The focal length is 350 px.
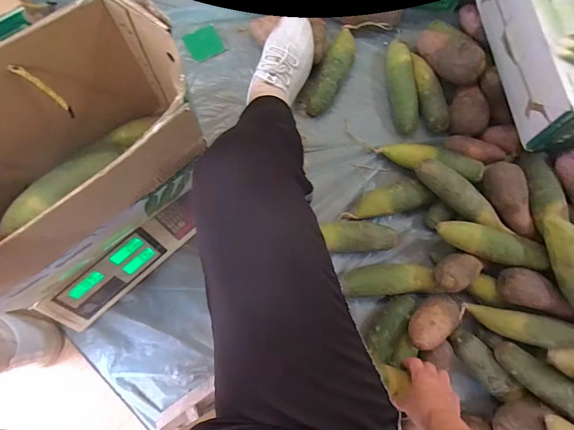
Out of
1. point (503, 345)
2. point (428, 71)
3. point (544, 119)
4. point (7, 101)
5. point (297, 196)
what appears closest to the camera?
point (297, 196)

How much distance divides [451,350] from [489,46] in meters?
0.607

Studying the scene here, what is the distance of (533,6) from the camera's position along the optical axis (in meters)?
0.558

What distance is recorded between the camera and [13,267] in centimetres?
34.2

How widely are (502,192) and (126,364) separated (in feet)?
2.500

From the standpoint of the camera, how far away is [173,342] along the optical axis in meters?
0.645

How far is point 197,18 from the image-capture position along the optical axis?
72.0cm

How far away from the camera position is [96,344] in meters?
0.637

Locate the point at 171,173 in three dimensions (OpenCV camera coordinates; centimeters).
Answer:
(-13.5, -4.8, 40.6)

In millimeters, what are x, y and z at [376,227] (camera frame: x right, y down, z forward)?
(169, 24, 660)

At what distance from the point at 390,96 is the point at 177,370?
68.8 centimetres

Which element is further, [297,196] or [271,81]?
[271,81]

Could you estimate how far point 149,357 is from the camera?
0.642 m

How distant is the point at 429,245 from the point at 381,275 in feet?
0.489

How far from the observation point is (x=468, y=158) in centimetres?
67.3

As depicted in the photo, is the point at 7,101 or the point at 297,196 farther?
the point at 7,101

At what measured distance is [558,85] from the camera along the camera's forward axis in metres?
0.530

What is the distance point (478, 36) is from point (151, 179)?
758 mm

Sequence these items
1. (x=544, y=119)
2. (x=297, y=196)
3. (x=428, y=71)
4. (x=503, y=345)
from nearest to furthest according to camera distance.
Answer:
(x=297, y=196)
(x=544, y=119)
(x=503, y=345)
(x=428, y=71)

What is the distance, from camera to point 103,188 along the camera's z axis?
327mm

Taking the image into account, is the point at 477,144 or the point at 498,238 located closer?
the point at 498,238

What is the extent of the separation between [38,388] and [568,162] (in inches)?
37.97

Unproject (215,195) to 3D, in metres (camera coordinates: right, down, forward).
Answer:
(-0.067, -0.018, 0.328)
